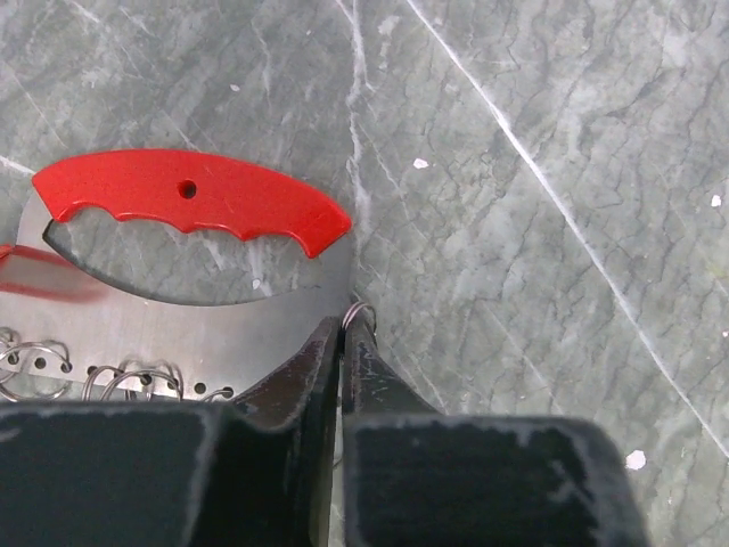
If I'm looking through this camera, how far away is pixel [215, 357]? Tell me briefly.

I'd estimate 6 in.

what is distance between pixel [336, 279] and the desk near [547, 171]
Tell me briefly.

3 in

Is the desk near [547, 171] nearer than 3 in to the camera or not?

no

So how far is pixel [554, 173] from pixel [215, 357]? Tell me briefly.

Roughly 6 in in a straight line.

